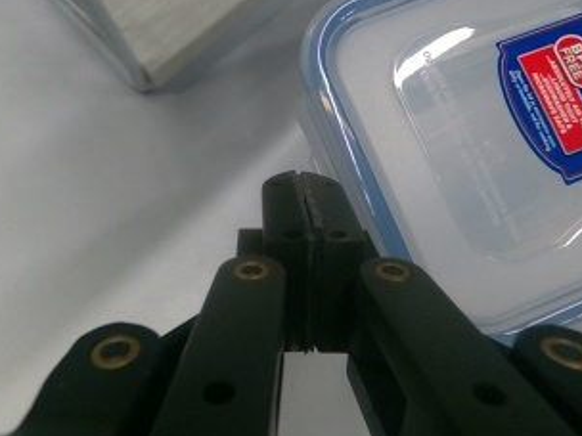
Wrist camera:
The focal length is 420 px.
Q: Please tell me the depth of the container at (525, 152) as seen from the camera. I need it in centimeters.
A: About 14.3 centimeters
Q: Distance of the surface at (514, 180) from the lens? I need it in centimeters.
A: About 14.2 centimeters
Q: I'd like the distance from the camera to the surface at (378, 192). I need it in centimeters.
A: About 14.0 centimeters
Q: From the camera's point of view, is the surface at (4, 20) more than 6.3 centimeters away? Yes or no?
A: Yes
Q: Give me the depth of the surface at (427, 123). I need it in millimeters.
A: About 145 millimeters
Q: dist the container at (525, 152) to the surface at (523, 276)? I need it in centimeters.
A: About 4.2 centimeters
